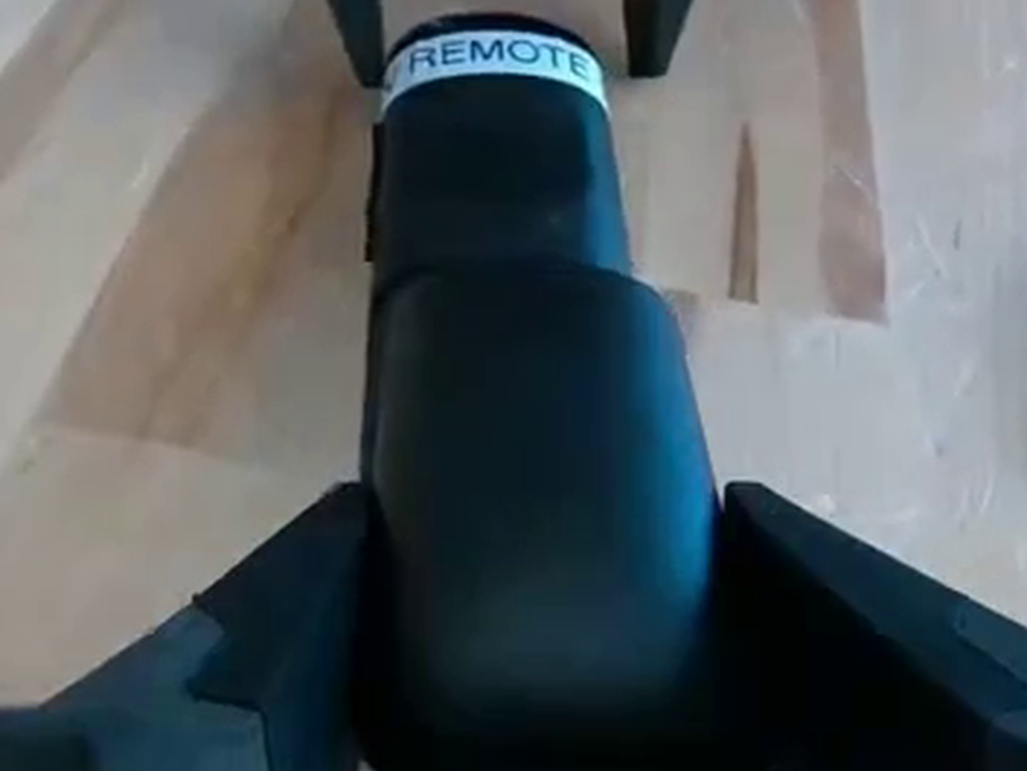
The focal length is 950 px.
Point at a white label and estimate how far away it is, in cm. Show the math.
Pixel: (458, 56)
Endpoints: (387, 71), (600, 68)
Apparent size = √((600 - 387)² + (71 - 68)²) = 213 px
Real size ≈ 3.7 cm
Depth = focal length · real size / apparent size = 950 · 3.7 / 213 = 16.5 cm
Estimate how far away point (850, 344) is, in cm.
15.6
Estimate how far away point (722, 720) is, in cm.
8.4
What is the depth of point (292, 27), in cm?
20.1
